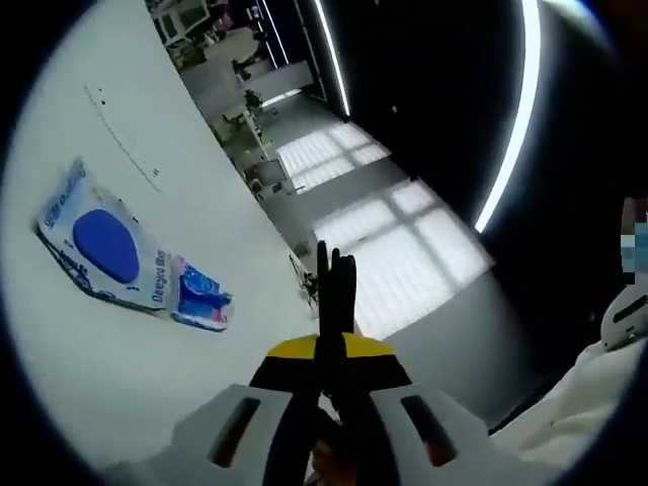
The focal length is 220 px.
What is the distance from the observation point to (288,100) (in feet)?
18.384

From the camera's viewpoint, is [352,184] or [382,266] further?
[352,184]

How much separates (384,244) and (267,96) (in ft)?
15.609

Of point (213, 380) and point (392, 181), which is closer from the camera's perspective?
point (213, 380)

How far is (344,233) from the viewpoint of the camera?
2703 mm

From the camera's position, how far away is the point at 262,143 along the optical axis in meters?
3.203

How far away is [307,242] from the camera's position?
2.676 metres

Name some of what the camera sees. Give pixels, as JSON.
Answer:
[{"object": "white table", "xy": [152, 334]}]

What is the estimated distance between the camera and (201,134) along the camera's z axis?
61.7 centimetres

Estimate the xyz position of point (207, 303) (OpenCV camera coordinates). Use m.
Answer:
(-0.211, 0.108, 0.309)

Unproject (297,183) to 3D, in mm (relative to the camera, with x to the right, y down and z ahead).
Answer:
(-551, -927, 3404)

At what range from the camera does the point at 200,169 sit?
526mm

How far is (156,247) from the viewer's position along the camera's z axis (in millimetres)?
237

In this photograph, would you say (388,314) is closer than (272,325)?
No

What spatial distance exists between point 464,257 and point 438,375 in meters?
1.369

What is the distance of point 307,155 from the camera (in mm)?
3806

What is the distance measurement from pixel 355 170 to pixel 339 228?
3.761 ft

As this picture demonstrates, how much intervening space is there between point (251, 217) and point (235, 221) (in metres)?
0.225
